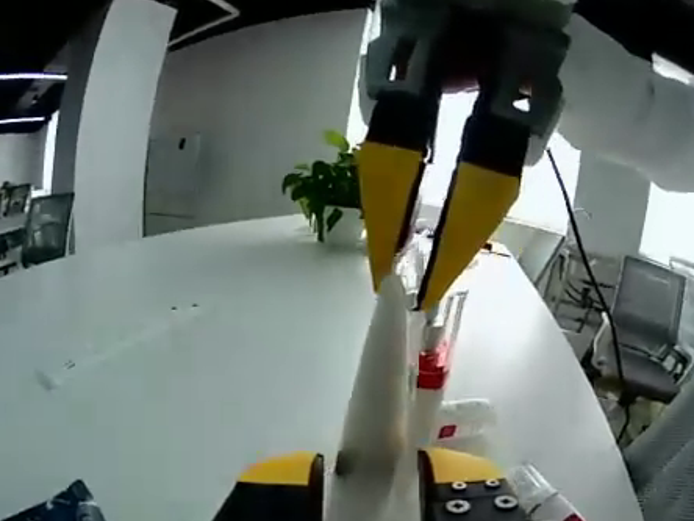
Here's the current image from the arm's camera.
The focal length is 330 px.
3D distance between the long white tube @ column 377, row 377 and the white table @ column 182, row 377: 29.2 cm
farthest of the potted plant @ column 321, row 191 and the red cap @ column 432, row 366: The potted plant
the point at column 440, row 43 camera distance: 10.8 cm
the white table @ column 182, row 377 observed depth: 29.5 cm
distance camera to the long white tube @ column 377, row 377: 8.3 cm
